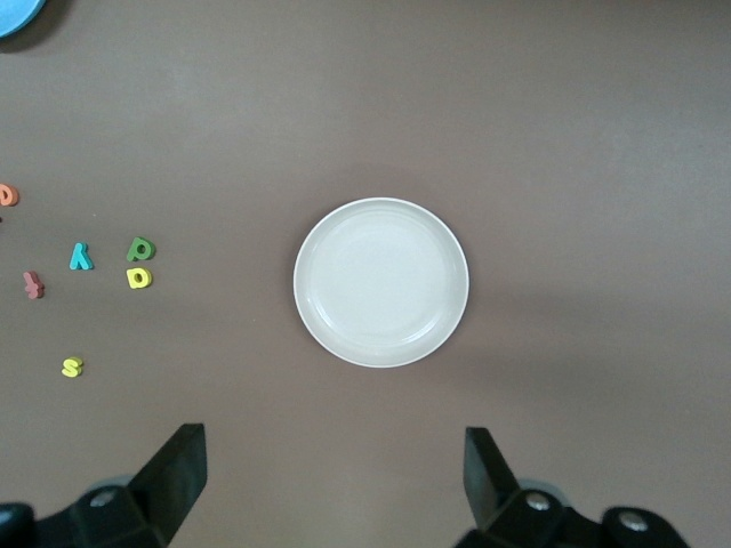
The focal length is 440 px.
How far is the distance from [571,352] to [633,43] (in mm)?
346

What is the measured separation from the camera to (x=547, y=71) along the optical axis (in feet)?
1.54

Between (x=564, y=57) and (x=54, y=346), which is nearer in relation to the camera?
(x=564, y=57)

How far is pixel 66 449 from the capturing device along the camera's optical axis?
59.6 centimetres

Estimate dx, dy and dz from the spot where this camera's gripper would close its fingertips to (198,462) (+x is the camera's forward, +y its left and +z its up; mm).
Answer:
(-19, 45, -2)

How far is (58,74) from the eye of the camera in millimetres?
493

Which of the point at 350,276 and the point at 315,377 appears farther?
the point at 315,377

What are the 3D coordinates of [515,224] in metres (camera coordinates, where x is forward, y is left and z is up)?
(0.505, -0.169, 0.059)

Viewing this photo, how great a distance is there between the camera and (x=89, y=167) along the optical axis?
51.3cm

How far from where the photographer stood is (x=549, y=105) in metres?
0.48

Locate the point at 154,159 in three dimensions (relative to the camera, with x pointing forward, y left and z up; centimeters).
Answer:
(50.8, 24.7, 13.5)

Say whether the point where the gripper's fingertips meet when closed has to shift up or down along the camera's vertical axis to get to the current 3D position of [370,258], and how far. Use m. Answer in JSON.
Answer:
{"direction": "up", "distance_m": 0.080}

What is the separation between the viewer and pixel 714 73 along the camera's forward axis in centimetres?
46.4

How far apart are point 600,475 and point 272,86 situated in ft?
2.05

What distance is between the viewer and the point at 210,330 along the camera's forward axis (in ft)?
1.80

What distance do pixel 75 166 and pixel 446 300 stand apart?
1.513 feet

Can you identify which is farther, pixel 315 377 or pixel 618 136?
pixel 315 377

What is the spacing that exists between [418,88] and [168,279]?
36.9 cm

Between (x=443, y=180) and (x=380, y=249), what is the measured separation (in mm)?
105

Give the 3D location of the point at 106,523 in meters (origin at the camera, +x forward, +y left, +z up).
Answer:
(0.098, 0.058, -0.055)

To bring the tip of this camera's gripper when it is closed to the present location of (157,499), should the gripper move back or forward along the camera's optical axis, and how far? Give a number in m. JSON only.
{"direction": "back", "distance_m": 0.048}

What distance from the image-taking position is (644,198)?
1.616 feet

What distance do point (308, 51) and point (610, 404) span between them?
549 mm

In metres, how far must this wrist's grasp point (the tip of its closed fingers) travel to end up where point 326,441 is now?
0.44

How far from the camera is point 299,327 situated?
54.4 centimetres
